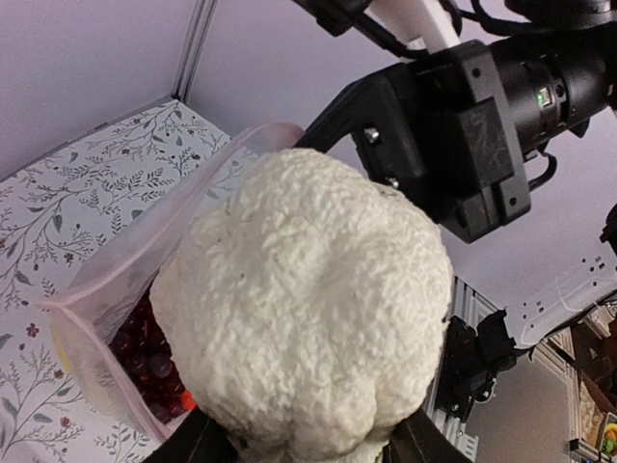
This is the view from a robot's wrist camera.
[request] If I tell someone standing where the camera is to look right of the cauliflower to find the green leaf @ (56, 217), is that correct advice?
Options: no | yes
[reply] no
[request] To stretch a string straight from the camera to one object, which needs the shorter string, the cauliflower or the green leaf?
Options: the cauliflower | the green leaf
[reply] the cauliflower
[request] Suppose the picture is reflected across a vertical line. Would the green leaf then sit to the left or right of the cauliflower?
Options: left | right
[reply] right
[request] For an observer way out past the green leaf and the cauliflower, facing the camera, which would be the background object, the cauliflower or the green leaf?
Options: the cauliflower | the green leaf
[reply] the cauliflower
